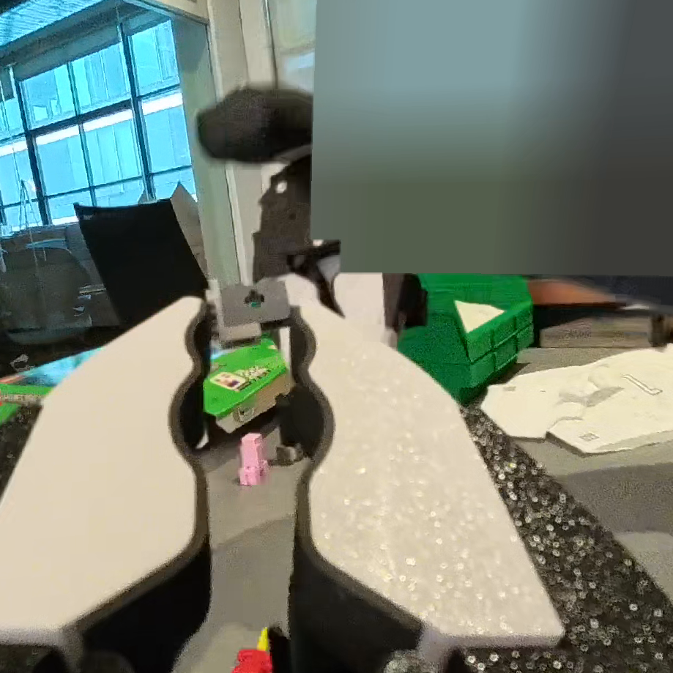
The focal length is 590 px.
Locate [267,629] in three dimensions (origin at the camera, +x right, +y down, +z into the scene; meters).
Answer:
(-0.041, 0.158, 0.310)

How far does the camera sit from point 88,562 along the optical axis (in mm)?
66

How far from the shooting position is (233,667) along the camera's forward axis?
292 mm

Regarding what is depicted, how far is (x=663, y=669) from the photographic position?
6.5cm

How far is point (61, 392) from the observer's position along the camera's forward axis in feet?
0.30

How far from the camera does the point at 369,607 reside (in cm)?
6.8

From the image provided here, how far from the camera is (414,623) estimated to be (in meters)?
0.07

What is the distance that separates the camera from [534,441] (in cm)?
54.7

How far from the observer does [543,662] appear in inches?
2.52

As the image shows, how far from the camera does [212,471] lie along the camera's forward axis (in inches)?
20.93
